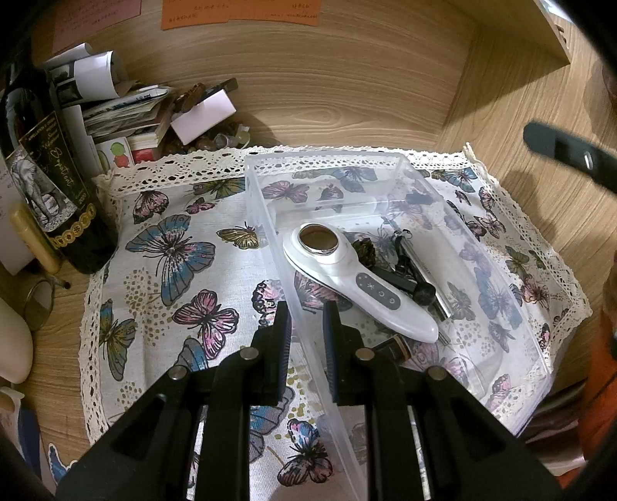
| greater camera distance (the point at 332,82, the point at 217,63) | The point at 332,82 |
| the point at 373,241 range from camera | 23.8 centimetres |
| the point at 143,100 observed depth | 15.0 centimetres |
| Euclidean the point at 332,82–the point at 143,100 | 26.4 centimetres |
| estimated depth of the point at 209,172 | 23.1 centimetres |
